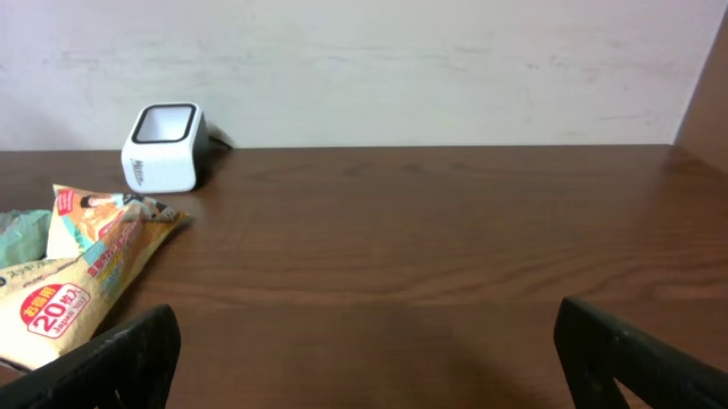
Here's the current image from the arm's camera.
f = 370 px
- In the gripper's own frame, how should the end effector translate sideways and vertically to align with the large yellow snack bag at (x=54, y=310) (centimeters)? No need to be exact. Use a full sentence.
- In the end effector's frame, pointing the fingers straight at the large yellow snack bag at (x=54, y=310) calls for a shift of 21 cm to the left and 10 cm down.
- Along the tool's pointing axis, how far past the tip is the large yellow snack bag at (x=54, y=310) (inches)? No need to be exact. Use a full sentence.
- The gripper's remaining advance to be level with the large yellow snack bag at (x=54, y=310) is 5 in.
